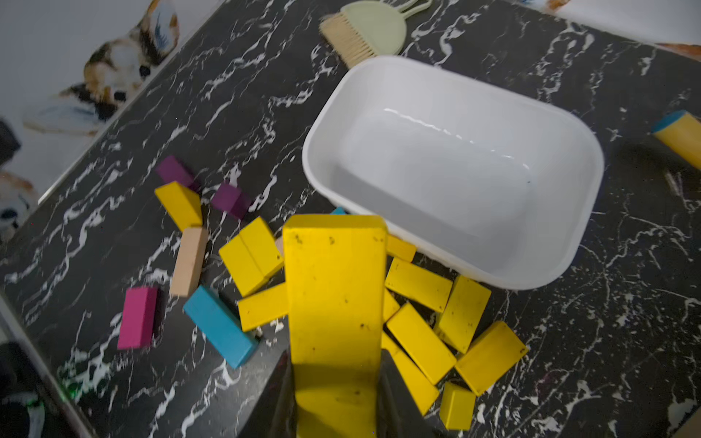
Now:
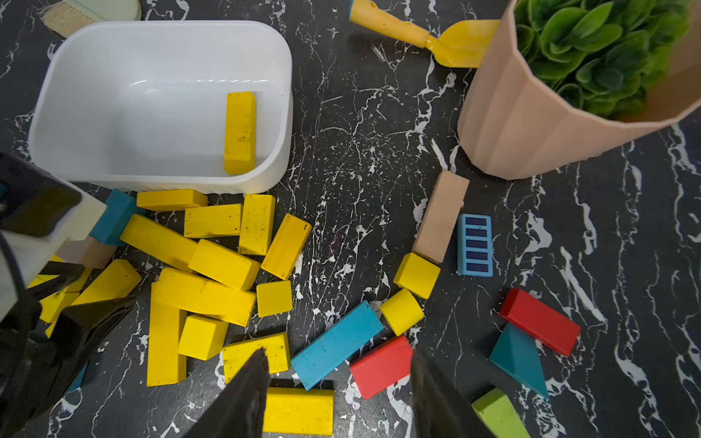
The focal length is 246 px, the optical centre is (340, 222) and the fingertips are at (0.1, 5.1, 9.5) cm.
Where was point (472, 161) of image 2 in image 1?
out of view
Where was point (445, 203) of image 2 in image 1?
out of view
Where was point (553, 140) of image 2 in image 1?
out of view
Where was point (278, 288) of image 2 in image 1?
[465, 399]
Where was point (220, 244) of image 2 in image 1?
[423, 317]
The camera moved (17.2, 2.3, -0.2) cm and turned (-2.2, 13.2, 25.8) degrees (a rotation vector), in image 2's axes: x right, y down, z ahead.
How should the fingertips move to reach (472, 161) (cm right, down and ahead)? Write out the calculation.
Same point in image 1: out of view, so can't triangulate
Depth by eye ≈ 27.0 cm
Right of the camera ≈ 14.5 cm
Down from the camera ≈ -6.3 cm
Offset = (right, down, depth) - fingertips = (14.5, -6.3, 27.0) - (0.1, 5.1, 9.5) = (14.4, -11.4, 17.5) cm
Between the fingers? no
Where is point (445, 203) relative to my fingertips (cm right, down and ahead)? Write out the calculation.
Same point in image 1: out of view, so can't triangulate
Depth by eye ≈ 25.6 cm
Right of the camera ≈ 11.0 cm
Down from the camera ≈ -1.8 cm
Offset = (right, down, depth) - fingertips = (11.0, -1.8, 25.6) - (0.1, 5.1, 9.5) = (10.9, -6.9, 16.1) cm
Between the fingers? no
